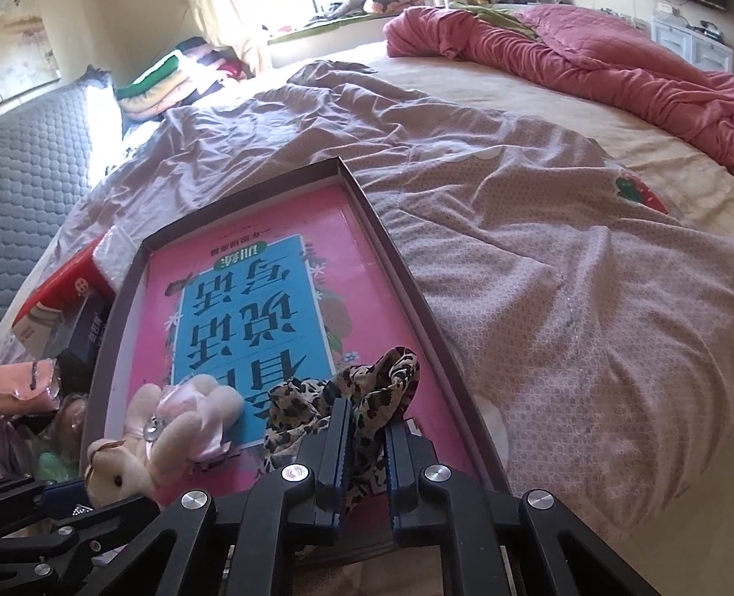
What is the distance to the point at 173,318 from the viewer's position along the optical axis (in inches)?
9.37

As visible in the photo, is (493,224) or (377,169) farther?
(377,169)

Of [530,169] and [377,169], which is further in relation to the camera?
[377,169]

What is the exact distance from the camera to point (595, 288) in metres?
0.163

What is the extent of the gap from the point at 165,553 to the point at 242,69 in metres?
2.715

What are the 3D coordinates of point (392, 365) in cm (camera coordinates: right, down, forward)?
(1.0, 2.5, 12.3)

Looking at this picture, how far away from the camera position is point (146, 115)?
1341mm

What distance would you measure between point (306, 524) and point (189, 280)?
0.260 m

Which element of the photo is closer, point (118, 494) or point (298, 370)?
point (118, 494)

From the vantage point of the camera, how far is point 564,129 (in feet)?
0.861

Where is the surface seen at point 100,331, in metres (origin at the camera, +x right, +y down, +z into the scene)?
(-0.221, 0.023, 0.208)

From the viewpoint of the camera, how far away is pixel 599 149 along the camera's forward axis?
0.255m

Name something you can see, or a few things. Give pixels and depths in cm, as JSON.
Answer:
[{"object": "bed sheet", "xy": [563, 289], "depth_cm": 17.7}, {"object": "scrunchie", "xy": [370, 378], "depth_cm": 12.3}, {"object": "bunny", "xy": [120, 471], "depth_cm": 10.3}]

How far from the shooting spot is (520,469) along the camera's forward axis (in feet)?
0.418

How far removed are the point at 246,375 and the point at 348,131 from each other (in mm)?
370

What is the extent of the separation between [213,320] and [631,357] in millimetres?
275

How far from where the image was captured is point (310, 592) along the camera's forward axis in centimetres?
10.7

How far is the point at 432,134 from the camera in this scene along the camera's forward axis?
0.375 m
